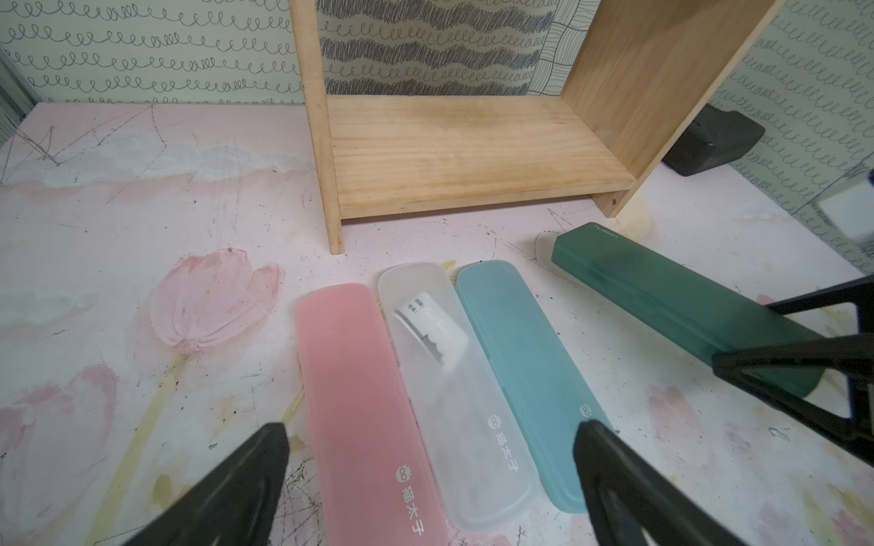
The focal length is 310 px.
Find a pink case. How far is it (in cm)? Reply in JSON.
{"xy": [380, 501], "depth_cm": 20.9}
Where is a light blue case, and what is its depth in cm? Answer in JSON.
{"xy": [547, 393], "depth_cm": 26.4}
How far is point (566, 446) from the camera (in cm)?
24.2
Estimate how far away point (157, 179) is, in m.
0.367
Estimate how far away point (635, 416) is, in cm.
28.2
